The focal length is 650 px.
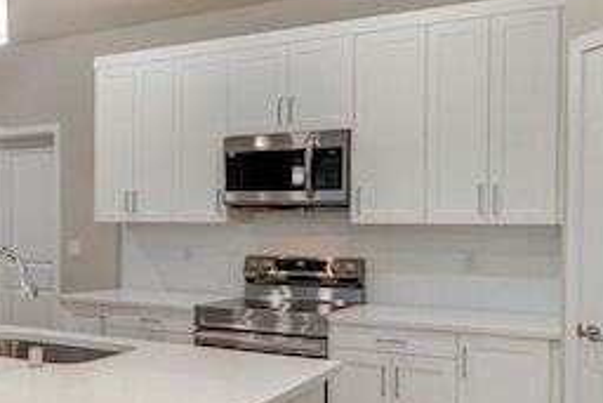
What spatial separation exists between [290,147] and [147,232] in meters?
1.48

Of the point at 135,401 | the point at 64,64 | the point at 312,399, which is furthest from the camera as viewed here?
the point at 64,64

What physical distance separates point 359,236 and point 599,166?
4.91 ft

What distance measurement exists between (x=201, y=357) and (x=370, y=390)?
52.5 inches

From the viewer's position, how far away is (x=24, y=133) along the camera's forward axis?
505cm

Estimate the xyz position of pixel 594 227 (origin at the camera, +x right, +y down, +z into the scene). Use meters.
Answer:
(1.15, 0.11, 2.72)

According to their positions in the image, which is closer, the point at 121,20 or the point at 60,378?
the point at 60,378

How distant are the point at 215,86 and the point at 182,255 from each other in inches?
47.9

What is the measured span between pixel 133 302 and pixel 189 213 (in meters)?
0.66

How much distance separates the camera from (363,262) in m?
3.86

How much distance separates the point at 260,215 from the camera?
4.17 m

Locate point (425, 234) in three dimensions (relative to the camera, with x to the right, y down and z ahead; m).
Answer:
(0.67, 0.19, 3.74)

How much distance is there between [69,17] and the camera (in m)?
4.51

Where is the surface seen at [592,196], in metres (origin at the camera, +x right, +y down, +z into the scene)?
(1.15, -0.01, 2.73)

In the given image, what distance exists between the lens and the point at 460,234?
3664mm

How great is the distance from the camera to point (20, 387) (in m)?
1.68

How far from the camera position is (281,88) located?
379 centimetres

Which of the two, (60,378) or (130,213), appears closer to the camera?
(60,378)

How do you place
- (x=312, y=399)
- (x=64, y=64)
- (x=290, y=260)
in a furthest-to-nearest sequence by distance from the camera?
(x=64, y=64), (x=290, y=260), (x=312, y=399)

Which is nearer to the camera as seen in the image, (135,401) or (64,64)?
(135,401)

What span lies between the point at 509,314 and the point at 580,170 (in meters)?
0.97

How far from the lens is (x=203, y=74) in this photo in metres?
4.04

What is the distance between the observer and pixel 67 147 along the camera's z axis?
4.88 meters
